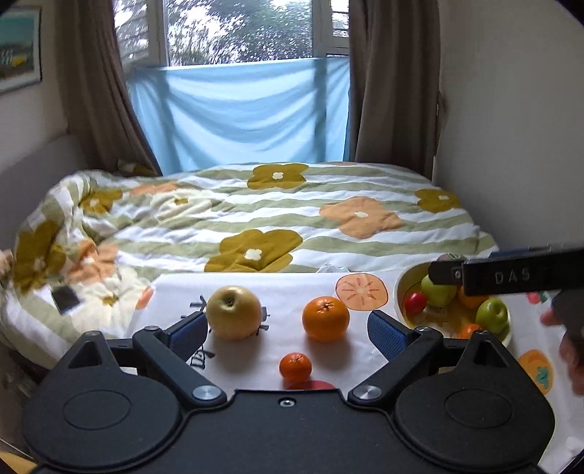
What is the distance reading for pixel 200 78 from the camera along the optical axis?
126.7 cm

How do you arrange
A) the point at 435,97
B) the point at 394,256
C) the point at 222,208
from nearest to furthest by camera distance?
1. the point at 394,256
2. the point at 222,208
3. the point at 435,97

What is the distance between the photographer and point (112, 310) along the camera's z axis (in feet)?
2.005

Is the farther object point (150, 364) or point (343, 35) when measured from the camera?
point (343, 35)

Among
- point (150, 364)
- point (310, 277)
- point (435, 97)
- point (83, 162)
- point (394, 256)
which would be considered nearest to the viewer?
point (150, 364)

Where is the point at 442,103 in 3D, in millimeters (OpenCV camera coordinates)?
(835, -809, 1132)

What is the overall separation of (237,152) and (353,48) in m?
0.912

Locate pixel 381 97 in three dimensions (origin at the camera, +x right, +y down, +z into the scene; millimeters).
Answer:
(494, -819, 1208)

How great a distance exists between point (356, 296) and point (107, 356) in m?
0.366

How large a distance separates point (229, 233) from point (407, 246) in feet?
1.879

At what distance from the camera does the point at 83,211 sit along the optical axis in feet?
2.944

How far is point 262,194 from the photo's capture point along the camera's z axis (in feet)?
3.567

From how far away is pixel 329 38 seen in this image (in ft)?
3.814

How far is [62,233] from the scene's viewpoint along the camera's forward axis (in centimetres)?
74.0

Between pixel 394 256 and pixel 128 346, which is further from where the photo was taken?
pixel 394 256

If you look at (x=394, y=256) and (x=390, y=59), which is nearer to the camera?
(x=394, y=256)

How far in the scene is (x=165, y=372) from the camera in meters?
0.069

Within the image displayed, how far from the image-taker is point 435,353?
8.4 centimetres

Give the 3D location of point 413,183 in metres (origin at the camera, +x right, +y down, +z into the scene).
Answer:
(0.595, -0.329, 1.165)

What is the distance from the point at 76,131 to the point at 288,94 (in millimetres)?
1323

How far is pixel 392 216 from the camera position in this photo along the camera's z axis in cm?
92.5

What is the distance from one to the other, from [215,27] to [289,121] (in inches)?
29.31

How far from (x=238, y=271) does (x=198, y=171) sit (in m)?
0.799
